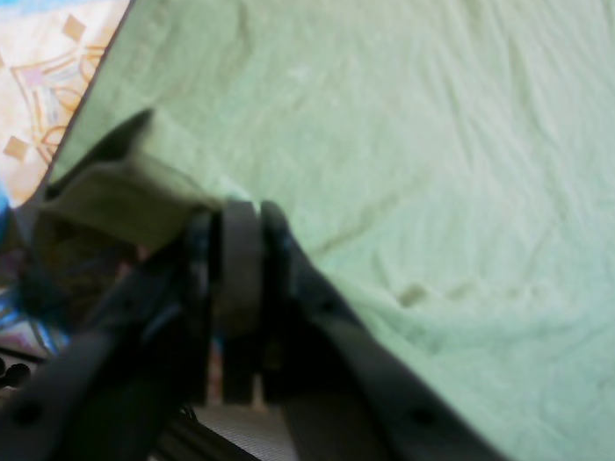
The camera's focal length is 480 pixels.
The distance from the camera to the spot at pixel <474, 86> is 34.9 centimeters.
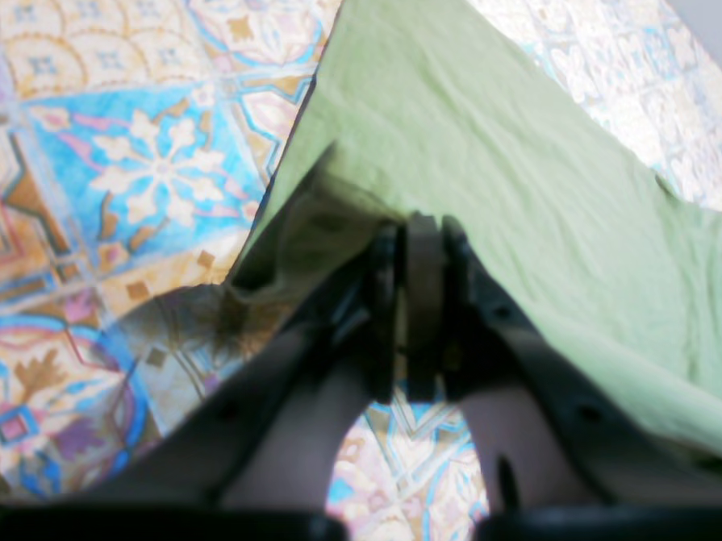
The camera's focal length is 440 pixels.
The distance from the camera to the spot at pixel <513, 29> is 42.9 centimeters.
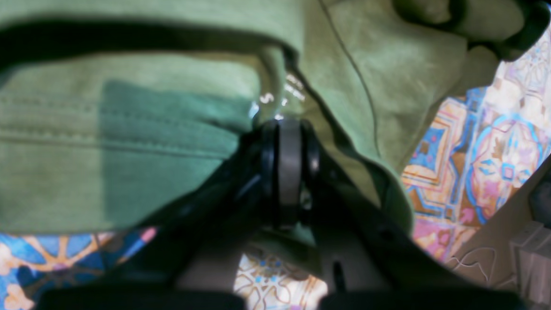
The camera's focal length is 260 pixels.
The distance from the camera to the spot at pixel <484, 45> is 13.4 centimeters.
